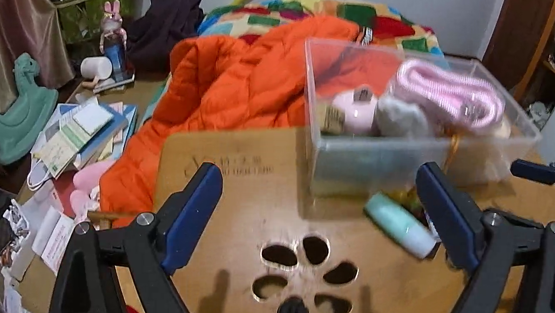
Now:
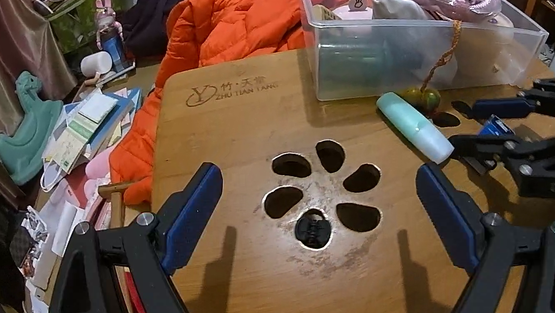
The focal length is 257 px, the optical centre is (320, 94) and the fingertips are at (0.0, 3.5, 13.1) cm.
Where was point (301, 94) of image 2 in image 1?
[295, 183]
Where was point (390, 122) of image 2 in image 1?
[377, 223]
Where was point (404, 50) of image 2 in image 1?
[399, 156]
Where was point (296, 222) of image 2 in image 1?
[279, 305]
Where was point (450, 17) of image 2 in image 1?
[450, 128]
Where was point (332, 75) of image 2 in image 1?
[327, 170]
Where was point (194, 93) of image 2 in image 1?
[192, 162]
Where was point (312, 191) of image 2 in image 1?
[295, 280]
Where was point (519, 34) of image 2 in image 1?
[514, 144]
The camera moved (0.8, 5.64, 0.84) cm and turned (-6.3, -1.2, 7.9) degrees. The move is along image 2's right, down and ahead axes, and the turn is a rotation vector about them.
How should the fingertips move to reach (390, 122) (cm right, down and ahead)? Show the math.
Match in image 1: (377, 223)
Lens distortion: too large to triangulate
Estimated depth ~ 19.9 cm
Right of the camera ~ 5.6 cm
Down from the camera ~ 2.2 cm
From the fingertips = (right, down, depth) - fingertips = (5.6, 2.2, 19.9) - (0.0, 3.5, 13.1) = (5.6, -1.3, 6.8) cm
Would closing now pinch that exact spot? no
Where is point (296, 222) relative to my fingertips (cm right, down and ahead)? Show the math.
Match in image 1: (279, 305)
Lens distortion: too large to triangulate
Estimated depth ~ 13.9 cm
Right of the camera ~ -1.4 cm
Down from the camera ~ 7.6 cm
From the fingertips = (right, down, depth) - fingertips = (-1.4, 7.6, 13.9) - (0.0, 3.5, 13.1) = (-1.4, 4.1, 0.8) cm
Would closing now pinch that exact spot? no
